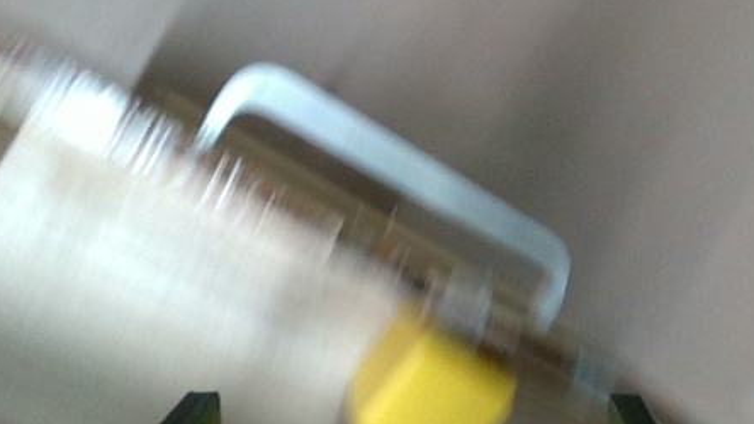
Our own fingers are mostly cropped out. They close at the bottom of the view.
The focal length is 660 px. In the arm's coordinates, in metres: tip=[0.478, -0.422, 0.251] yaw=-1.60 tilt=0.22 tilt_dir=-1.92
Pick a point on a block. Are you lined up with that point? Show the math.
Block: at (430, 409)
Where the gripper would land: (379, 281)
Gap right in the image ~ 0.018 m
Gap up in the image ~ -0.056 m
Image right, in the arm's axes = (cos(yaw), sin(yaw)) = (cos(-1.60), sin(-1.60)) = (-0.029, -1.000)
Image up, in the arm's axes = (-sin(yaw), cos(yaw)) = (1.000, -0.029)
Move = gap right * image right + gap up * image up = 0.018 * (-0.029, -1.000) + (-0.056) * (1.000, -0.029) = (-0.057, -0.016) m
New position = tip + move = (0.478, -0.422) + (-0.057, -0.016) = (0.421, -0.438) m
Length of the move = sqrt((-0.057)**2 + (-0.016)**2) = 0.059 m
Lined up (within 0.02 m)? 0.059 >= 0.02, so no
